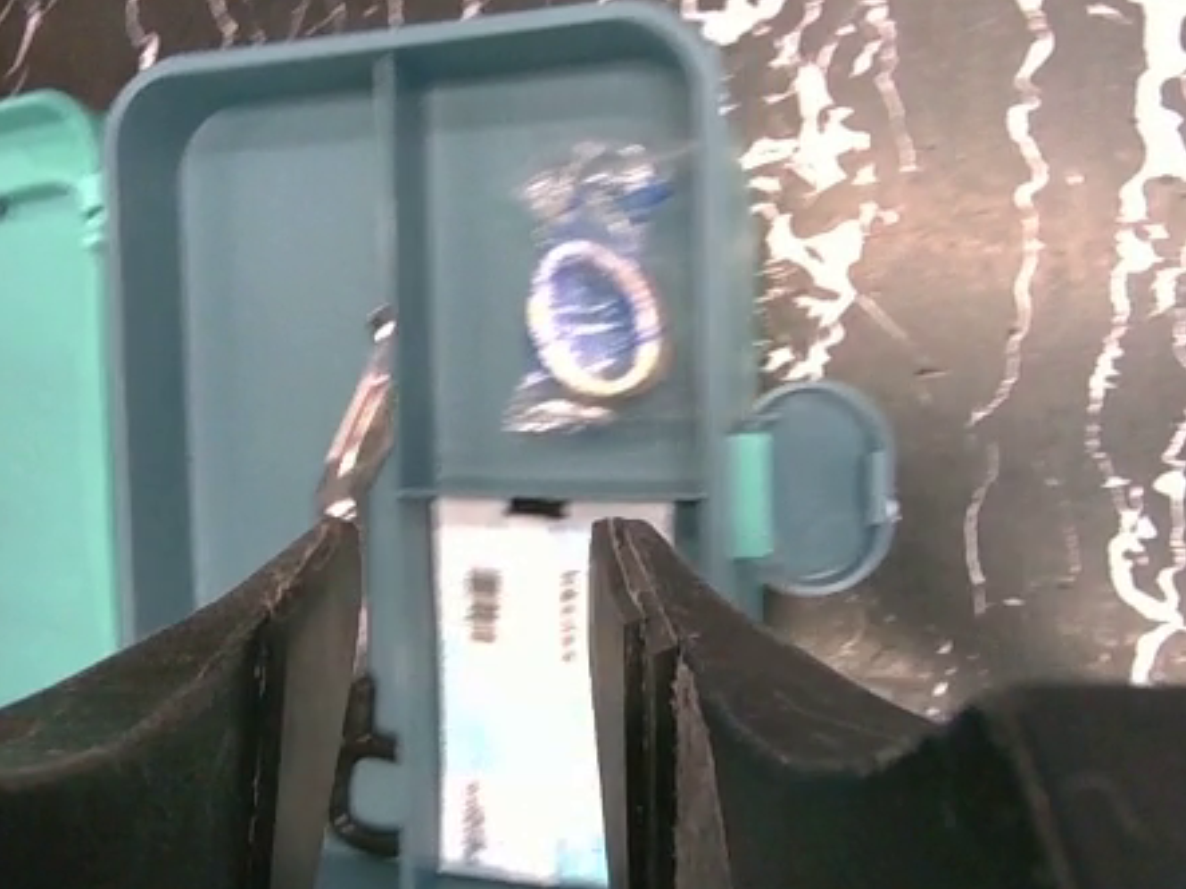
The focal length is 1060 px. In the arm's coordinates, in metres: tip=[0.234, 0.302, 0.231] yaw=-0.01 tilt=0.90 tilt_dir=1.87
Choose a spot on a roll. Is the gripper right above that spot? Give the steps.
Roll: pixel (595, 317)
Spot straight below the gripper: (637, 475)
Gap right in the picture ≈ -0.007 m
Gap up in the picture ≈ 0.037 m
Picture right, in the arm's axes = (cos(yaw), sin(yaw)) = (cos(-0.01), sin(-0.01)) = (1.000, -0.010)
Picture up, in the arm's axes = (-sin(yaw), cos(yaw)) = (0.010, 1.000)
Move = gap right × picture right + gap up × picture up = -0.007 × (1.000, -0.010) + 0.037 × (0.010, 1.000) = (-0.007, 0.037) m
Target = tip + move = (0.234, 0.302) + (-0.007, 0.037) = (0.227, 0.339) m
Distance to move = √((-0.007)² + 0.037²) = 0.038 m
Lined up (within 0.02 m)? 0.038 ≥ 0.02, so no
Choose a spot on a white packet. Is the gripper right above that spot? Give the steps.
White packet: pixel (515, 705)
Spot straight below the gripper: (637, 475)
Gap right in the picture ≈ -0.030 m
Gap up in the picture ≈ -0.058 m
Picture right, in the arm's axes = (cos(yaw), sin(yaw)) = (cos(-0.01), sin(-0.01)) = (1.000, -0.010)
Picture up, in the arm's axes = (-sin(yaw), cos(yaw)) = (0.010, 1.000)
Move = gap right × picture right + gap up × picture up = -0.030 × (1.000, -0.010) + (-0.058) × (0.010, 1.000) = (-0.031, -0.058) m
Target = tip + move = (0.234, 0.302) + (-0.031, -0.058) = (0.203, 0.244) m
Distance to move = √((-0.031)² + (-0.058)²) = 0.066 m
Lined up (within 0.02 m)? 0.066 ≥ 0.02, so no
